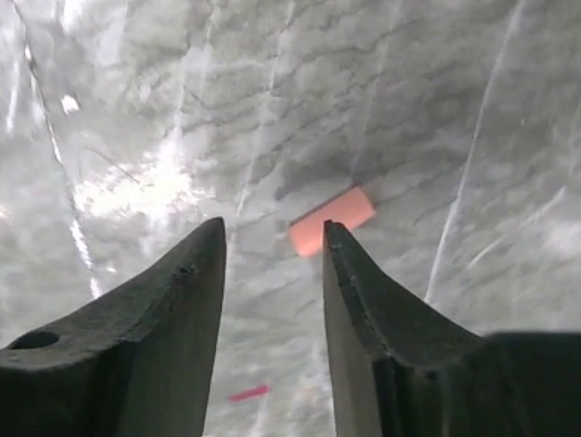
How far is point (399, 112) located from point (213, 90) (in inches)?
2.52

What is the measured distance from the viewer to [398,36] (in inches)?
7.49

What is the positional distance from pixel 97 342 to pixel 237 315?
0.497 ft

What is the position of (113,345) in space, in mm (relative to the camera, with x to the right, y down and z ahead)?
(-22, 16, 74)

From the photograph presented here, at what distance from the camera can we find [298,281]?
22.3cm

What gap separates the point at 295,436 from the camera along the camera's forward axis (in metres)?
0.249

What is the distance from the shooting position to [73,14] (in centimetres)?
18.2

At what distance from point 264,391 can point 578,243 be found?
13.4 centimetres

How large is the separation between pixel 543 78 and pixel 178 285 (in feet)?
0.508

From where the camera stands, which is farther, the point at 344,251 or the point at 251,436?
the point at 251,436

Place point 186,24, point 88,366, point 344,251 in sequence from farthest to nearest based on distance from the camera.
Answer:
point 186,24 → point 344,251 → point 88,366

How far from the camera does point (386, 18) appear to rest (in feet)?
0.617

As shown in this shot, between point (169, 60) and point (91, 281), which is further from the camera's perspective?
point (91, 281)

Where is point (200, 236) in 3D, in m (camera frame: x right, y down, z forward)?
(-0.020, 0.004, 0.134)

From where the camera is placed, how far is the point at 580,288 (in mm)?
230

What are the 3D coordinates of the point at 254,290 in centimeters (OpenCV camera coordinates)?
(-1.4, 2.6, 22.3)

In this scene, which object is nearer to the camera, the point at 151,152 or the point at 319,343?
the point at 151,152

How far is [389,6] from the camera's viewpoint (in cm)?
18.7

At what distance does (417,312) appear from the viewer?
0.091m

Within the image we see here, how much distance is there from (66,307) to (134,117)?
3.09 inches

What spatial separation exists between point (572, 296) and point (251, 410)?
13.5 cm

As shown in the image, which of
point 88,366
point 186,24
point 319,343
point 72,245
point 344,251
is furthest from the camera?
point 319,343

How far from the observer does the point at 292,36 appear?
18.9 cm
